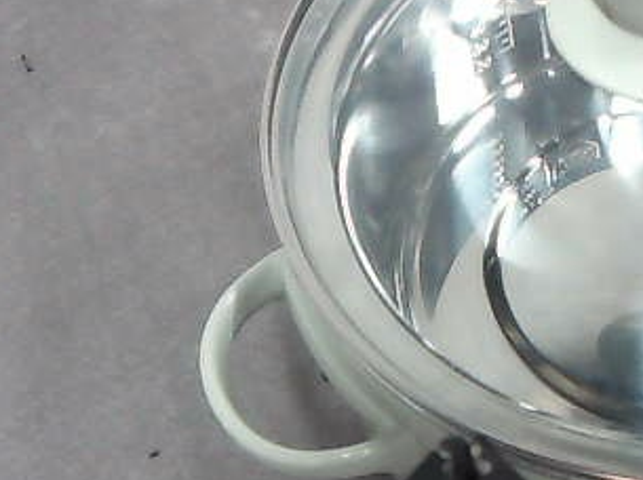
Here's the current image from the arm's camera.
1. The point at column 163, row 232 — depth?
roughly 456 millimeters
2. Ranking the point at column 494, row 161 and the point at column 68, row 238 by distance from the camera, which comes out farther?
the point at column 68, row 238
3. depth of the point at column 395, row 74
roughly 306 millimeters
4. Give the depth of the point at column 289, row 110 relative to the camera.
roughly 286 millimeters
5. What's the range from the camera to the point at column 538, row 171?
roughly 319 millimeters
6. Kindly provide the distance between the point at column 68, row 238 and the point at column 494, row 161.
roughly 230 millimeters
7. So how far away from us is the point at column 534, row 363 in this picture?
roughly 310 millimeters
